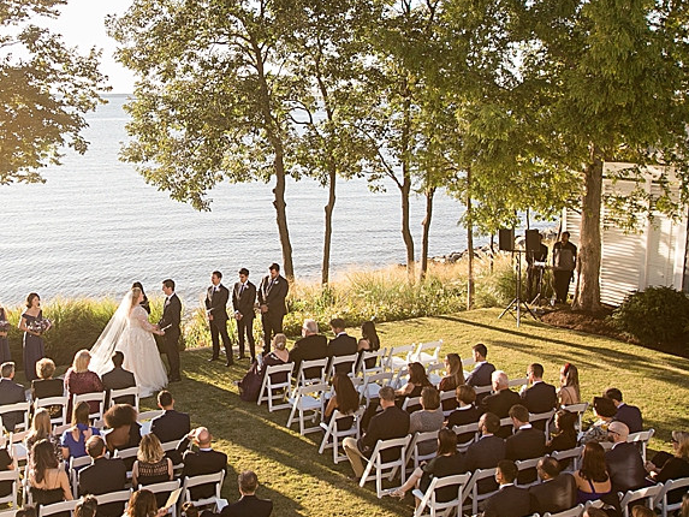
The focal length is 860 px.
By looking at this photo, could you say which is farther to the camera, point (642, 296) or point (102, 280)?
point (102, 280)

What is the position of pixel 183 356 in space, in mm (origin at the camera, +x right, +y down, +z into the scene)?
(-3643, 2175, 18910)

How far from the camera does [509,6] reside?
19.3m

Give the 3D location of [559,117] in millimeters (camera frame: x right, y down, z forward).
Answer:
(4313, -2946, 18612)

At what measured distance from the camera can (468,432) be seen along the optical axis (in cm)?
1264

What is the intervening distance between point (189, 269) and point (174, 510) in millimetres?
44821

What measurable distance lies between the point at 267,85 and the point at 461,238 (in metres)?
52.7

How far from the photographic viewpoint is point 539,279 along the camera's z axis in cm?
2400

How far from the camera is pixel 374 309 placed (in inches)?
919

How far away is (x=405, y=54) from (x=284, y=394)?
8.68 m

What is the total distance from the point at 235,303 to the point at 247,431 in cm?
368

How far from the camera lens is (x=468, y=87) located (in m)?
19.7

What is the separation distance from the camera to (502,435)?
1203cm

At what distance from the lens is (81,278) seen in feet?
165

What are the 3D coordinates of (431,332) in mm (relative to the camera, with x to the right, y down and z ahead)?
(2002, 1798, 21872)

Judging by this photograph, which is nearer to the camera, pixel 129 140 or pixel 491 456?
pixel 491 456

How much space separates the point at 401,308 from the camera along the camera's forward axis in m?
23.6

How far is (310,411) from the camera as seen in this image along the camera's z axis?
14.4m

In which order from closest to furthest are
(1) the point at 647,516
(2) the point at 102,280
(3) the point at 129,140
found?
1. (1) the point at 647,516
2. (3) the point at 129,140
3. (2) the point at 102,280

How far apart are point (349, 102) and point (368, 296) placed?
6.54 meters

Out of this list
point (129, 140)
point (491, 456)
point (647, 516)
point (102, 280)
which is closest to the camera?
point (647, 516)

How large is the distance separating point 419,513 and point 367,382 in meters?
3.90

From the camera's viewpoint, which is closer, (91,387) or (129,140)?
(91,387)
